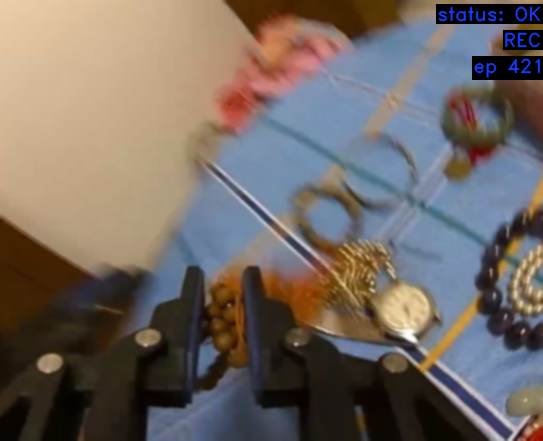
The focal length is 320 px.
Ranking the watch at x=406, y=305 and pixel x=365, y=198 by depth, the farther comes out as pixel x=365, y=198.
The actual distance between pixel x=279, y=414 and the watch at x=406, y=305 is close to 0.10 meters.
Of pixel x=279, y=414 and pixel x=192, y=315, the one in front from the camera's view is pixel x=192, y=315.
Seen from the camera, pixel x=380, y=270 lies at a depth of 0.20 meters.
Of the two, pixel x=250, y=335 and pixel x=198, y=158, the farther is pixel x=198, y=158.
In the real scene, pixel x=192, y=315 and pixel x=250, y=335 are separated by 0.02 meters, point to point.
